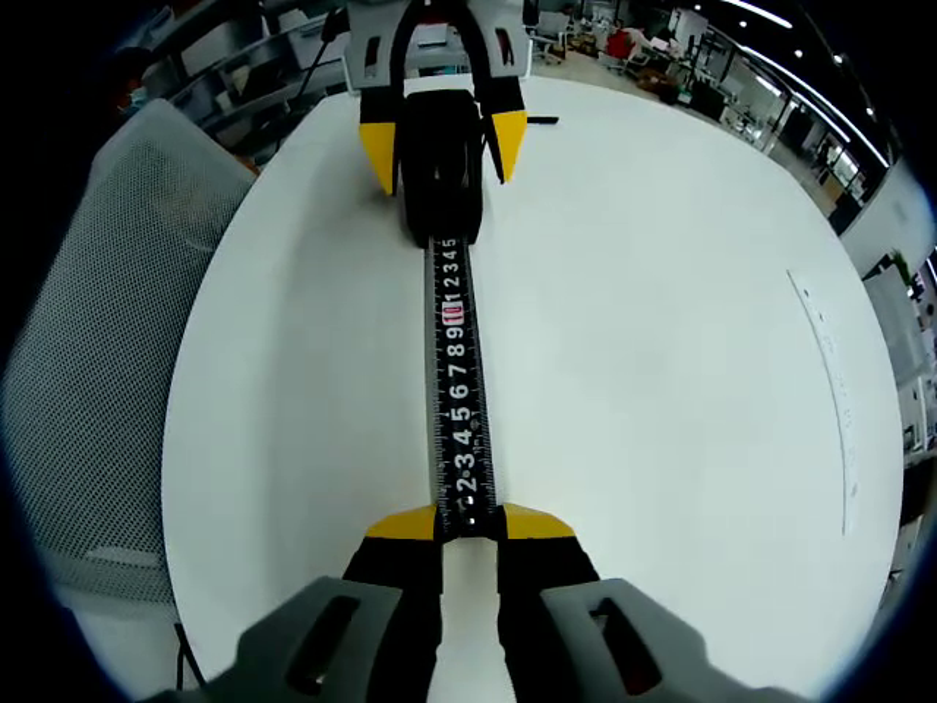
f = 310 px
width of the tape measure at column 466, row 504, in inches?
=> I'd put it at 0.8 in.
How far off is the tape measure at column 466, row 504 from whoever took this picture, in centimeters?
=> About 11.2 cm.
